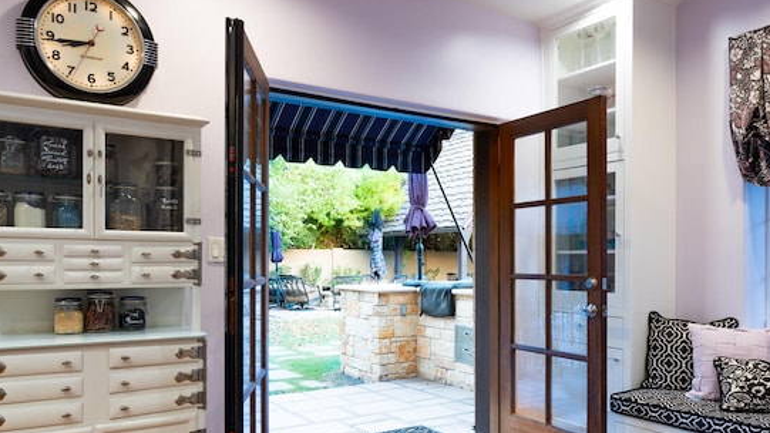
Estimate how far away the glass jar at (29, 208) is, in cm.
224.2
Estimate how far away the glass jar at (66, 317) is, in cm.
232.6
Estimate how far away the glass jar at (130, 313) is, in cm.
247.7
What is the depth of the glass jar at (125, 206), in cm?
241.2
